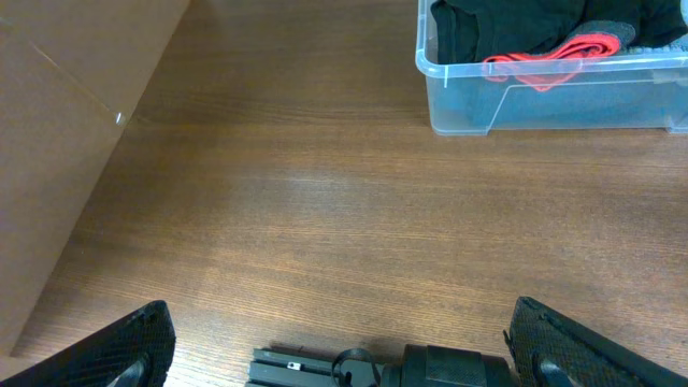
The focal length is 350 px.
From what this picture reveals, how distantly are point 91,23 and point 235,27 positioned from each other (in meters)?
0.238

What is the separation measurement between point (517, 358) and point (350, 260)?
1.091ft

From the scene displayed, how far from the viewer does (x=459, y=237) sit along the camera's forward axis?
408 mm

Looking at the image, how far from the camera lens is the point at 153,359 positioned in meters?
0.085

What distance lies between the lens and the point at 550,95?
14.95 inches

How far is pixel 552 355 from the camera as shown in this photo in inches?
3.05

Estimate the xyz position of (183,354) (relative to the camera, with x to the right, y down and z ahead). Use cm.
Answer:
(-19.2, 19.0, 41.2)

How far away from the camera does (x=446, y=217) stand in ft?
1.383

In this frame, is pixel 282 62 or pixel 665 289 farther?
pixel 282 62

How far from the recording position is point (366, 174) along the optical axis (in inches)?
18.53

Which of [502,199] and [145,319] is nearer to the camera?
[145,319]

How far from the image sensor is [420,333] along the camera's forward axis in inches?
14.57

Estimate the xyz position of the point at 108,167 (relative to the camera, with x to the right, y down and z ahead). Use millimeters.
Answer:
(-395, -45, 577)

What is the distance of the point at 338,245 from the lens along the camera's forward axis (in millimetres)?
434

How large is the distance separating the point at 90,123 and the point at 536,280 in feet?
2.179

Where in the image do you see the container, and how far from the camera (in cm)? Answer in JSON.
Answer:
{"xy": [538, 108], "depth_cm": 40.6}

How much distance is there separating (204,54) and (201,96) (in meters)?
0.110

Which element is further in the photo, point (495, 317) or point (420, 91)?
point (420, 91)
